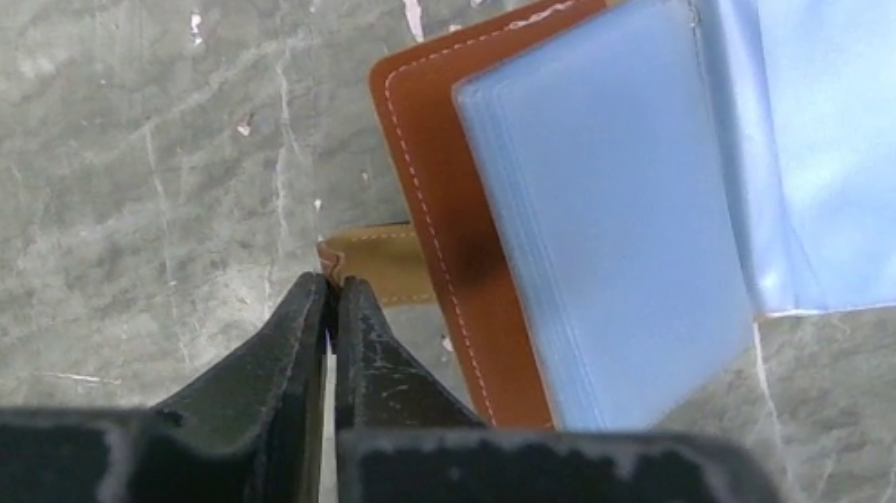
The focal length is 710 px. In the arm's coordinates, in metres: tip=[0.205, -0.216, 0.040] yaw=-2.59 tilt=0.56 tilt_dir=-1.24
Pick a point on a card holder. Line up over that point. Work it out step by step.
Card holder: at (717, 156)
Going straight down, the gripper lands at: (358, 246)
Offset right in the picture ≈ 0.082 m
Offset up in the picture ≈ 0.025 m
Picture right, in the arm's axes = (cos(yaw), sin(yaw)) = (cos(-2.59), sin(-2.59)) = (-0.852, -0.524)
Picture up, in the arm's axes = (-sin(yaw), cos(yaw)) = (0.524, -0.852)
Move = offset right × picture right + offset up × picture up = 0.082 × (-0.852, -0.524) + 0.025 × (0.524, -0.852) = (-0.057, -0.064) m
Goal = tip + move = (0.205, -0.216) + (-0.057, -0.064) = (0.148, -0.280) m
Length of the move = √((-0.057)² + (-0.064)²) = 0.086 m
Already lined up (within 0.02 m)? 0.086 ≥ 0.02, so no
